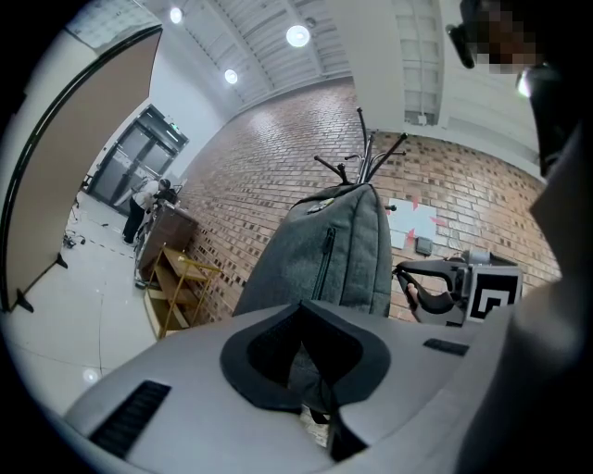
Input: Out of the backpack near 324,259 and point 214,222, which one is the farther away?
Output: Point 214,222.
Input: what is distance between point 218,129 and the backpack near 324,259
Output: 5902 millimetres.
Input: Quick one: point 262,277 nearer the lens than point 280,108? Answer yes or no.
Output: Yes.
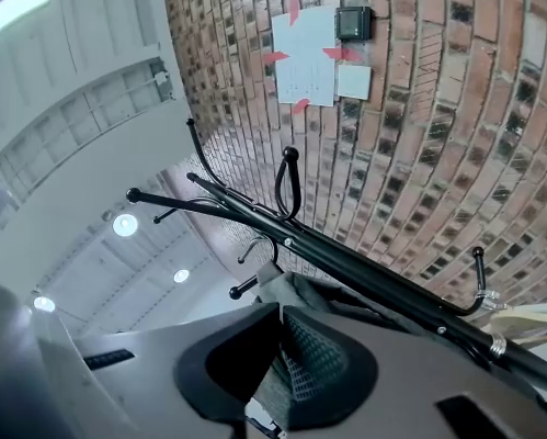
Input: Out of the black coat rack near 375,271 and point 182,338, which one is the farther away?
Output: The black coat rack near 375,271.
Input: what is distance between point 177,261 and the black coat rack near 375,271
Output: 6096 millimetres.
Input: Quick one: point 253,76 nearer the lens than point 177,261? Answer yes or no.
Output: Yes.
